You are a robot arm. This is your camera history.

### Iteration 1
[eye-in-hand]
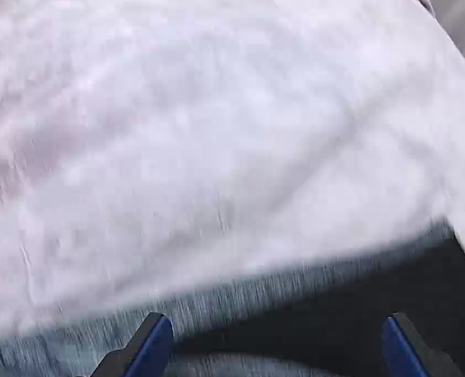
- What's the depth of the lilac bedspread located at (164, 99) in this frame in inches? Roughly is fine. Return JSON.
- {"result_in": 11}
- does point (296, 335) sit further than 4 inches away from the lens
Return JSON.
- {"result": true}
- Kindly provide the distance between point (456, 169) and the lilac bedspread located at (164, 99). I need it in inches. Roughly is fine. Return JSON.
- {"result_in": 13}
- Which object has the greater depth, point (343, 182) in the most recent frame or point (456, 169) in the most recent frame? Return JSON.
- {"result": "point (456, 169) in the most recent frame"}

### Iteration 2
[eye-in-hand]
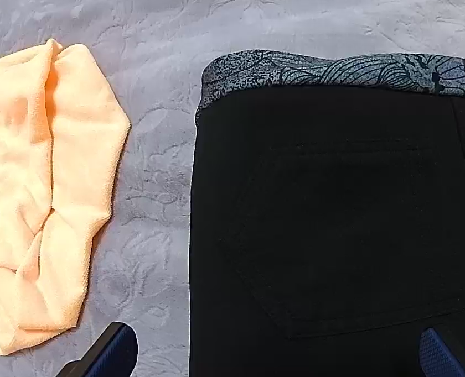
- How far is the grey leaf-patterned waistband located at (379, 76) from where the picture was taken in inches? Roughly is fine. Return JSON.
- {"result_in": 8}
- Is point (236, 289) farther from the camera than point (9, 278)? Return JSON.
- {"result": false}
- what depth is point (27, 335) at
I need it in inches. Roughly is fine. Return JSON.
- {"result_in": 9}
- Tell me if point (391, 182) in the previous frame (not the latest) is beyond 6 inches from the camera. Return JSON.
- {"result": true}
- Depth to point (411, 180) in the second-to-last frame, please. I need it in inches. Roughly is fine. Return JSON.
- {"result_in": 12}
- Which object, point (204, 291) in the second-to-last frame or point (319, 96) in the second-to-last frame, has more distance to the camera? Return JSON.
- {"result": "point (319, 96) in the second-to-last frame"}
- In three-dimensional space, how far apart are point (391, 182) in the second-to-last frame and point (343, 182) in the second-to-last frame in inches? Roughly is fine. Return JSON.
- {"result_in": 2}
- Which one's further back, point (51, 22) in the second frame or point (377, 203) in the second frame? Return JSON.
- {"result": "point (51, 22) in the second frame"}
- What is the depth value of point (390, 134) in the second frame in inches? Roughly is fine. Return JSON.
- {"result_in": 7}
